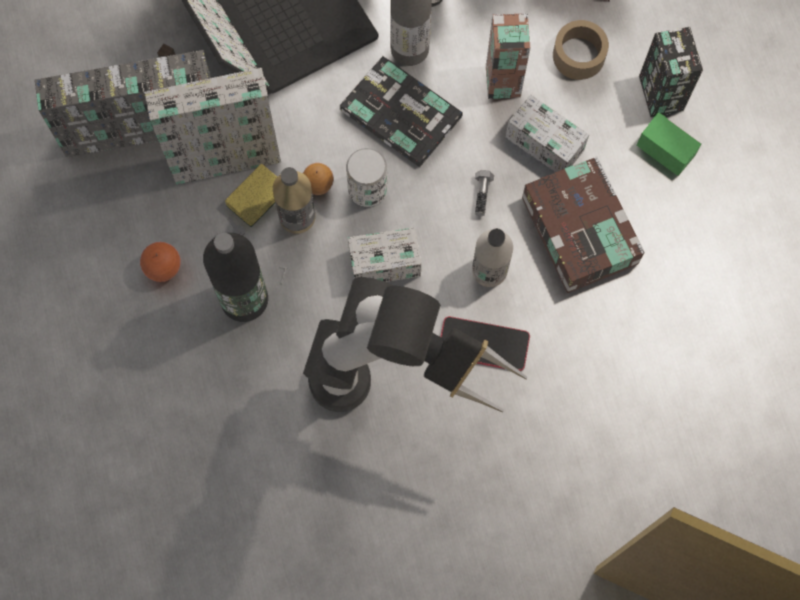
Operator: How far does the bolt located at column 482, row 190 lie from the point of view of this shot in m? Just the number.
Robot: 2.51
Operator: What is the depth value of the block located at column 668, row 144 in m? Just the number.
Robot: 2.50
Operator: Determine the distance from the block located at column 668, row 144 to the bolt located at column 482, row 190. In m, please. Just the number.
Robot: 0.35
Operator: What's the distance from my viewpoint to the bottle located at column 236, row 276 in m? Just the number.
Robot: 2.23
